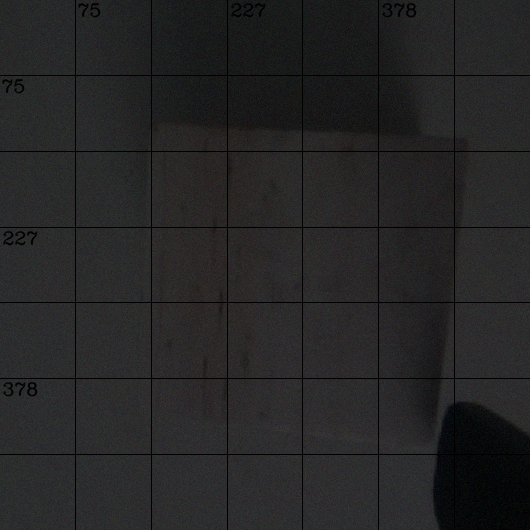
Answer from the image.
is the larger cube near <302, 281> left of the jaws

No.

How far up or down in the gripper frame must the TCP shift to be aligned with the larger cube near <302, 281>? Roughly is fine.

22 mm up.

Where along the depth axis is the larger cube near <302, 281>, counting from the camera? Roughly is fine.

132 mm.

